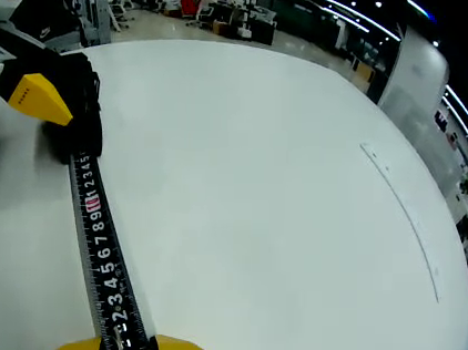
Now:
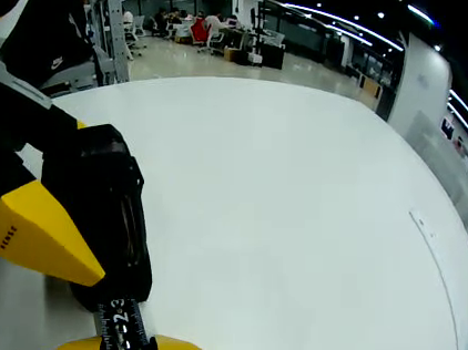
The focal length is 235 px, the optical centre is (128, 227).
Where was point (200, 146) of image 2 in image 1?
[155, 82]
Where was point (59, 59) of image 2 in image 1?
[47, 29]
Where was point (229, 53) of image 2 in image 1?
[217, 27]
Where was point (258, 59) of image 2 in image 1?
[248, 33]
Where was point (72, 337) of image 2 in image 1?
[50, 183]
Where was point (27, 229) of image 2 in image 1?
[33, 88]
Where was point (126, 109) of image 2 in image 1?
[102, 62]
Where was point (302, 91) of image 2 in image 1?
[268, 54]
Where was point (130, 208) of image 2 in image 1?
[88, 87]
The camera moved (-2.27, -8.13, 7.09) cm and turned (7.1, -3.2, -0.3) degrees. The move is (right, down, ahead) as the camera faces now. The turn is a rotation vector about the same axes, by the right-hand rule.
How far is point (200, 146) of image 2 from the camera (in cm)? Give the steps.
In image 1: (155, 82)
Lens distortion: too large to triangulate
Estimated depth ≈ 23.6 cm
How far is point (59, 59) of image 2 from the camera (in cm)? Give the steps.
In image 1: (47, 29)
Lens distortion: too large to triangulate
Estimated depth ≈ 67.7 cm
